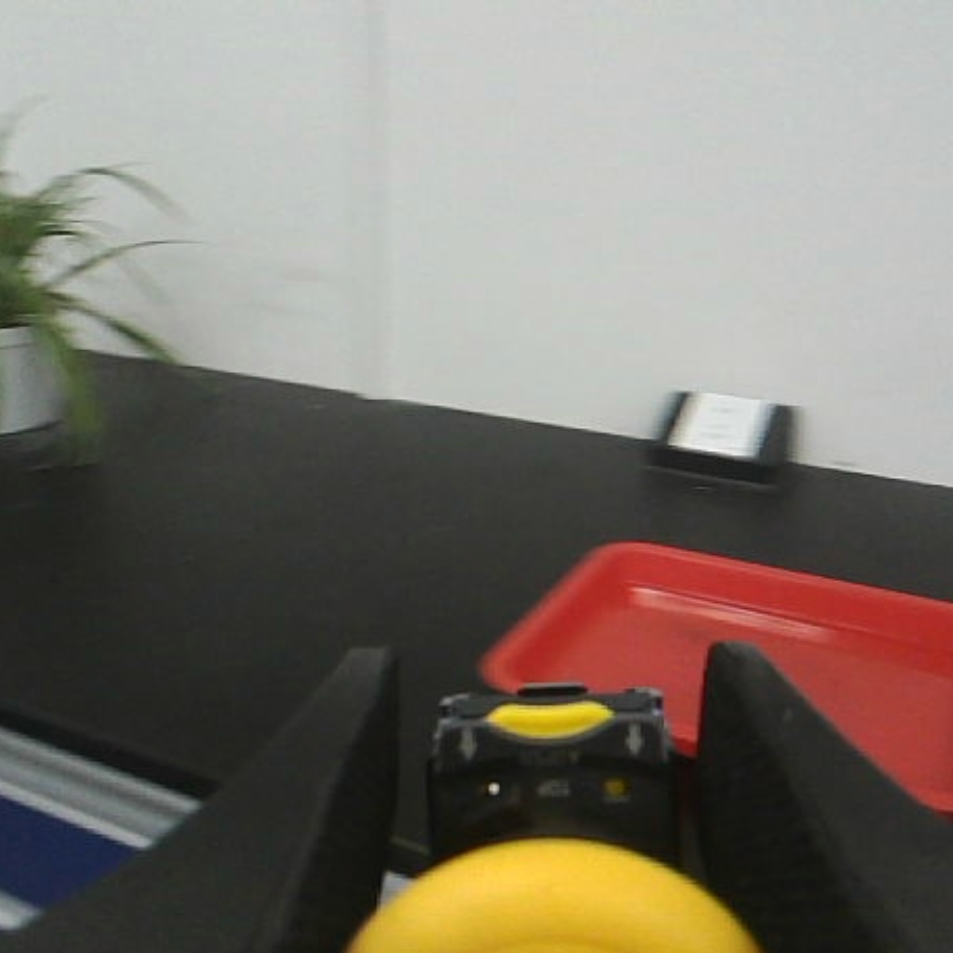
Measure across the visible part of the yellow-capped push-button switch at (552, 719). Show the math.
Physical size ~ 1.3 cm
Opposite edges: (490, 722), (610, 718)
Apparent size = sqrt((610 - 490)**2 + (722 - 718)**2) = 120 px
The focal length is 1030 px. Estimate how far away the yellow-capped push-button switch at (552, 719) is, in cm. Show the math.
Distance from the camera = focal length * physical size / apparent size = 1030 * 1.3 / 120 = 11.2 cm
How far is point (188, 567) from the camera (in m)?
0.915
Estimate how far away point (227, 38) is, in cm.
134.0
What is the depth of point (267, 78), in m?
1.337
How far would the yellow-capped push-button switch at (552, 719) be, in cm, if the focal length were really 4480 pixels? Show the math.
Distance from the camera = focal length * physical size / apparent size = 4480 * 1.3 / 120 = 48.5 cm
